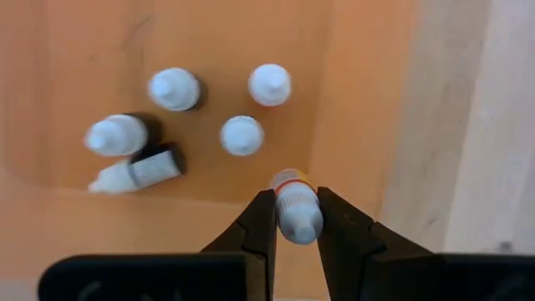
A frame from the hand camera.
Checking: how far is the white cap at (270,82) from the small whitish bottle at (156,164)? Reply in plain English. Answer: The white cap at (270,82) and the small whitish bottle at (156,164) are 6.5 centimeters apart.
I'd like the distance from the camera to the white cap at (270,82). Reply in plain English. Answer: Relative to the camera, the white cap at (270,82) sits at a depth of 11.2 centimeters.
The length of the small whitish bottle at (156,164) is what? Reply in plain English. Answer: The longest measurement of the small whitish bottle at (156,164) is around 5.5 centimeters.
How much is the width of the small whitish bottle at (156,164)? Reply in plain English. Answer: The true width of the small whitish bottle at (156,164) is 1.6 centimeters.
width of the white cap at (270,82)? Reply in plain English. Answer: Width-wise, the white cap at (270,82) comes in at 1.8 centimeters.
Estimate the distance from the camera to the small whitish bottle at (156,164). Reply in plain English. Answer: The camera is separated from the small whitish bottle at (156,164) by 12.7 centimeters.
